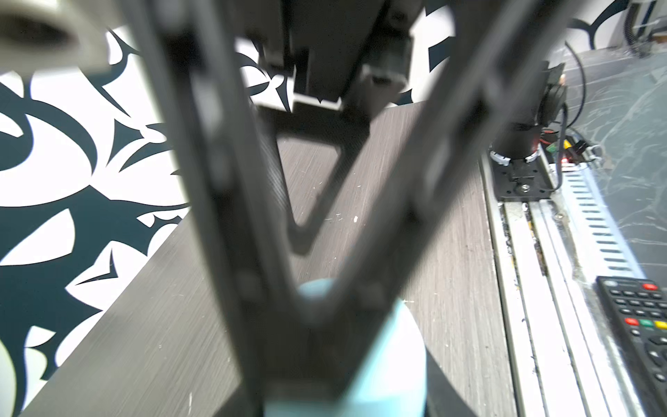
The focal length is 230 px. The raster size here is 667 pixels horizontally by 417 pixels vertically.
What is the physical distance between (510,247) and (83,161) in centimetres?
80.9

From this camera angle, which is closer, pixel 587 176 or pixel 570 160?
pixel 587 176

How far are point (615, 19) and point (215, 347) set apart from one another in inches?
36.92

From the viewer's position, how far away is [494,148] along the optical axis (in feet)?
1.264

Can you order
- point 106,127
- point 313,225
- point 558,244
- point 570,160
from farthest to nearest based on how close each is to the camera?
point 106,127 → point 570,160 → point 558,244 → point 313,225

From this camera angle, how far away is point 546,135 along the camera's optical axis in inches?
15.36

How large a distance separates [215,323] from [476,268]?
403mm

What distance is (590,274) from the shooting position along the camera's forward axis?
26.0 centimetres

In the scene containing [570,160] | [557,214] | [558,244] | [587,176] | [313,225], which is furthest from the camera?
[570,160]

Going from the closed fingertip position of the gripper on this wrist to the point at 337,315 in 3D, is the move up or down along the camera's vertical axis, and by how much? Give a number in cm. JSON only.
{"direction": "up", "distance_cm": 3.1}

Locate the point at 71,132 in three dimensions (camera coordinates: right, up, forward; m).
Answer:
(-0.559, 0.127, 0.481)

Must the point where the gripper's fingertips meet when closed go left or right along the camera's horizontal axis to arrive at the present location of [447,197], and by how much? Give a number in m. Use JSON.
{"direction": "right", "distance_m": 0.018}

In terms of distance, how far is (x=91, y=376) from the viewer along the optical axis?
392 millimetres

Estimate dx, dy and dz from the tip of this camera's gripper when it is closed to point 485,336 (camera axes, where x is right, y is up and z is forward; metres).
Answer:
(0.159, -0.092, 0.165)

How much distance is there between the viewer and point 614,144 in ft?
1.164

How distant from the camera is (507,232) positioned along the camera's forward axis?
0.330 meters

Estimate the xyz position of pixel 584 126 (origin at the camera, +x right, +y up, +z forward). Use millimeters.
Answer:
(409, 113, 394)

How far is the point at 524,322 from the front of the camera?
0.838 feet

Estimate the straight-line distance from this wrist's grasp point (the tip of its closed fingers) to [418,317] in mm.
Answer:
236

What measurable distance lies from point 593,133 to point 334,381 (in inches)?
21.55

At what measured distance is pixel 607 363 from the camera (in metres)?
0.215

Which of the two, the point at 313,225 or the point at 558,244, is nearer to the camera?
the point at 313,225

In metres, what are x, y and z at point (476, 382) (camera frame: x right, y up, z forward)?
(0.136, -0.174, 0.237)

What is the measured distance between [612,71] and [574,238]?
40.9 centimetres

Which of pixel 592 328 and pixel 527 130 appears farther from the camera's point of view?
pixel 527 130

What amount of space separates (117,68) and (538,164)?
898 millimetres

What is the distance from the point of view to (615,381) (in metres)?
0.206
